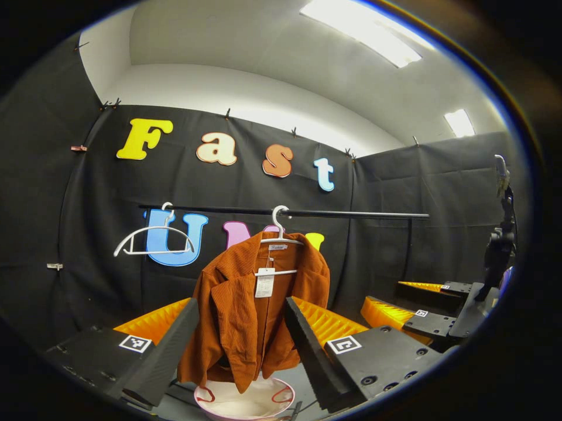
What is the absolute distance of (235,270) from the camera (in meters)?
0.373

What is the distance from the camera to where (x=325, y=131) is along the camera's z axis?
5.359 ft

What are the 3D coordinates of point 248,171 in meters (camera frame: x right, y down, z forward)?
(-0.174, -0.249, 1.002)

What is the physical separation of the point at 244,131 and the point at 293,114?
819mm

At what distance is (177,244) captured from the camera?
0.772 meters

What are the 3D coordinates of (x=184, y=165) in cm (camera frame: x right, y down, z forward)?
(-48.3, -27.0, 83.4)

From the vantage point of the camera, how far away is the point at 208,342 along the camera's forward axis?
0.997 feet

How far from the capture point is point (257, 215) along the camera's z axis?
98.4 cm

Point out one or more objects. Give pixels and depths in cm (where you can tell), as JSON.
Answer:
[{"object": "black rail", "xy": [336, 213]}, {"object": "rust corduroy jacket", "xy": [249, 310], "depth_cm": 36.2}, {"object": "white laundry hamper", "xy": [244, 403]}, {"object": "empty white hanger", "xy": [154, 238]}]

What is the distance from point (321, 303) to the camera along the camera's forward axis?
46.4cm

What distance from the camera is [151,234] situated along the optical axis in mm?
718

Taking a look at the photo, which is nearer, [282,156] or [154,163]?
[154,163]

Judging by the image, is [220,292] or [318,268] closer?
[220,292]

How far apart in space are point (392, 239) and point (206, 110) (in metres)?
1.432

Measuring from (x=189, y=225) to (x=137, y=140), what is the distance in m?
0.617

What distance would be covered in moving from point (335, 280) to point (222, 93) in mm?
1970

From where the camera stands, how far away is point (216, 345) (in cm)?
31.2

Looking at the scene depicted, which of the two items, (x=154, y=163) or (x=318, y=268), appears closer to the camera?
(x=318, y=268)
